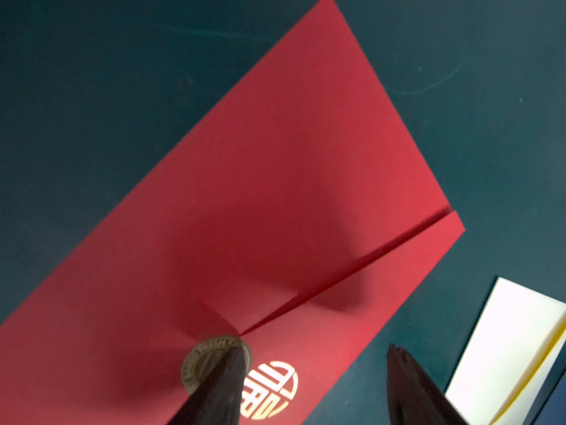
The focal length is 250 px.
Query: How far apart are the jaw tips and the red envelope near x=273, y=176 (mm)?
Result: 66
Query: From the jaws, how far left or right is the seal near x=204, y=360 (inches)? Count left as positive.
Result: +1.6
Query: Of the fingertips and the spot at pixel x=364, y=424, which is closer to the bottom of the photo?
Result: the spot at pixel x=364, y=424
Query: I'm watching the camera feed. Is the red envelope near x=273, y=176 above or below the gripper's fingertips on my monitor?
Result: above
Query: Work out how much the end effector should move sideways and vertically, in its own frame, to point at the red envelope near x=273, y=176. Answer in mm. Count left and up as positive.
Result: (+15, +61)
